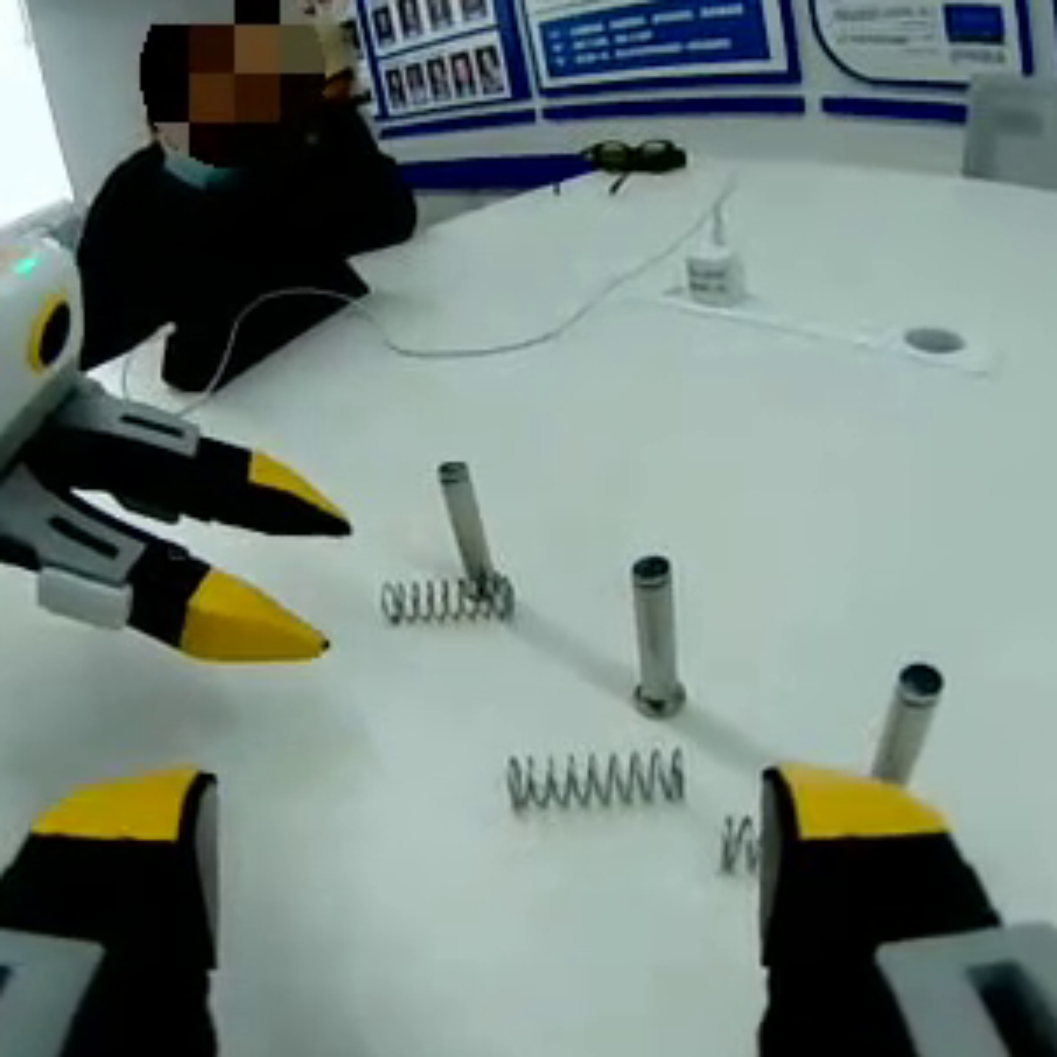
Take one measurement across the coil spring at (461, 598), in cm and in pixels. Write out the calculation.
Real size ≈ 5.3 cm
Endpoints: (382, 603), (512, 596)
Size in the image = √((512 − 382)² + (603 − 596)²) = 130 px
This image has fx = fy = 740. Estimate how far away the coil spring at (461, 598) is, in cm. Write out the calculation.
Depth = focal length × real size ÷ size in the image = 740 × 5.3 ÷ 130 = 30.2 cm
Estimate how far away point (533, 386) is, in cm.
46.1
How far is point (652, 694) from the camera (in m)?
0.220
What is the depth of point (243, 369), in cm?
60.4
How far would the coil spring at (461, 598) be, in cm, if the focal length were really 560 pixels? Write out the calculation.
Depth = focal length × real size ÷ size in the image = 560 × 5.3 ÷ 130 = 22.8 cm
